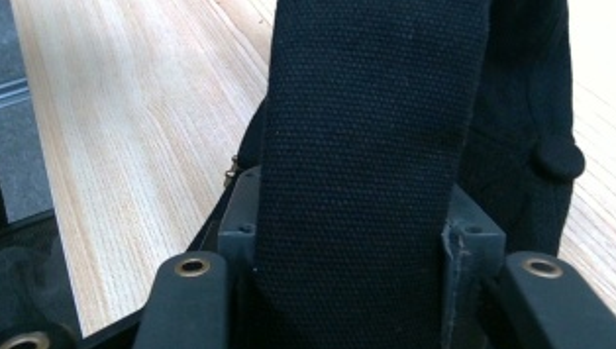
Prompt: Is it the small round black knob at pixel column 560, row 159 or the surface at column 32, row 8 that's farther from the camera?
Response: surface at column 32, row 8

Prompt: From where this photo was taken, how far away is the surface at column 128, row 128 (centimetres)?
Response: 20.2

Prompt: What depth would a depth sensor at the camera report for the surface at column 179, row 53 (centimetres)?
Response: 23.8

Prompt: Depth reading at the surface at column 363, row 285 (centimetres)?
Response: 7.6

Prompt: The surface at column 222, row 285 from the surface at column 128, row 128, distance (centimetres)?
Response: 16.0

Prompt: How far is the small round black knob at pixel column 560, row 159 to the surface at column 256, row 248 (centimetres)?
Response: 14.7

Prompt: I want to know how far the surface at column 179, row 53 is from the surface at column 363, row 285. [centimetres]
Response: 20.1

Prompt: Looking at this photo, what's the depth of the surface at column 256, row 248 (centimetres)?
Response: 7.6

